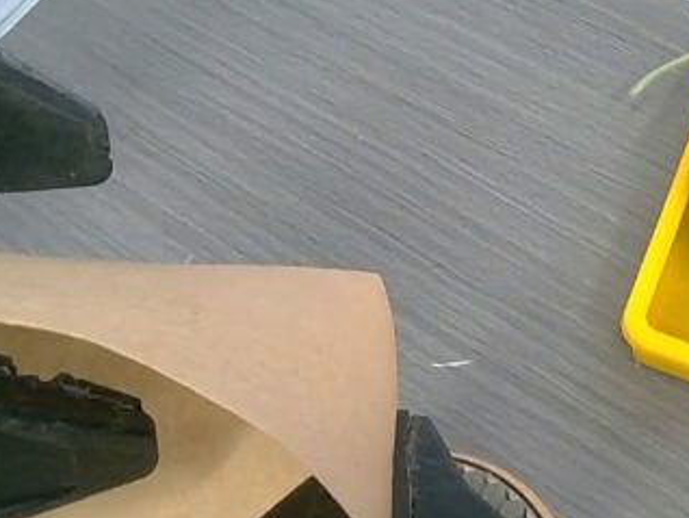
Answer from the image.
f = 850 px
Tell me the distance between the camera and the surface at [118, 85]. (in cm) Answer in a sentence. Measured from the camera, the surface at [118, 85] is 64.0cm away.
Say how far the surface at [243, 341] is from the surface at [620, 102]. (in cm) Answer in a sentence. The surface at [243, 341] and the surface at [620, 102] sit about 52.1cm from each other.
Guess how far the surface at [111, 391] is from the lens. (in cm) Answer in a sentence. Measured from the camera, the surface at [111, 391] is 12.4cm away.
Compute the depth of the surface at [215, 139] in camera coordinates. (in cm) Answer in a sentence. The surface at [215, 139] lies at roughly 60.9cm from the camera.
Please determine how far apart the surface at [111, 391] and the surface at [118, 85] are. (in cm) Answer in a sentence. The 3D distance between the surface at [111, 391] and the surface at [118, 85] comes to 55.2cm.
In this image, is the surface at [243, 341] over 6.6cm away from the camera? (Y/N) Y.
How far from the camera would you say the surface at [89, 449] is in cm? Answer in a sentence. Looking through the camera, the surface at [89, 449] is about 11.8cm away.
